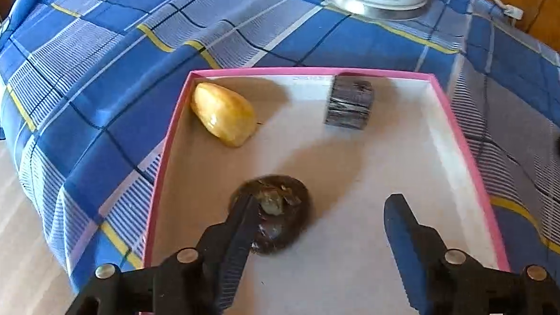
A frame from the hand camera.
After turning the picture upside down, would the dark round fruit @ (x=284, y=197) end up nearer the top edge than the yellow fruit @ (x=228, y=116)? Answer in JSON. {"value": "yes"}
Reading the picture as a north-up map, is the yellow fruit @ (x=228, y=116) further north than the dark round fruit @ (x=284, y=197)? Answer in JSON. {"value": "yes"}
